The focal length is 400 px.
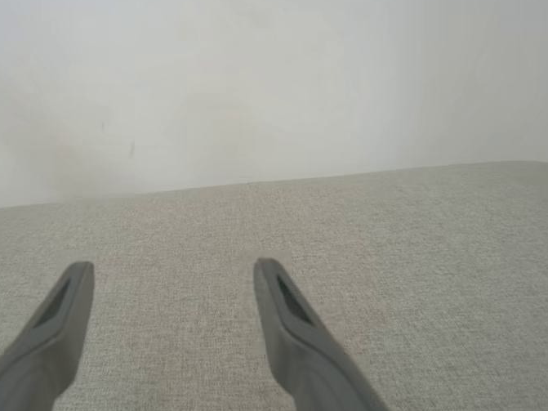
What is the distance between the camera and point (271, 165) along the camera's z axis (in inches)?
22.93

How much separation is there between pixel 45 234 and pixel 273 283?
288 millimetres

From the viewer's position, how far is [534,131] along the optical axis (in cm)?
61.5

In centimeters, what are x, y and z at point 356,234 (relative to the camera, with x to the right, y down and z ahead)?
(5.8, 2.2, 30.1)

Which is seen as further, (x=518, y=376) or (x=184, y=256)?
(x=184, y=256)

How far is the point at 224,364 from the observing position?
0.188 meters

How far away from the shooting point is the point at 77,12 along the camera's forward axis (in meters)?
0.476

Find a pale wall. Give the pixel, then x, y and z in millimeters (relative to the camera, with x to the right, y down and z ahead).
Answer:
(187, 59), at (-107, -182, 516)

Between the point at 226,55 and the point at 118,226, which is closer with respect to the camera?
the point at 118,226

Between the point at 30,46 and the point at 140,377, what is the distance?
480 mm

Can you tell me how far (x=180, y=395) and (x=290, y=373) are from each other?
11.1 cm

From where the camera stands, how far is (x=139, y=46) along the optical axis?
1.648 feet

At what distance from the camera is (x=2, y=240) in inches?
11.97

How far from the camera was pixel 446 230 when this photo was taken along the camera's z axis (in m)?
0.309

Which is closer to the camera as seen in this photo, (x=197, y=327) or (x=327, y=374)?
(x=327, y=374)

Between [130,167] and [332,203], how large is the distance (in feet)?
1.065

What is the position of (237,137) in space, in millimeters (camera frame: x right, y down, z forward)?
(-49, -91, 562)

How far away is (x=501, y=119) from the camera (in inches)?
23.72
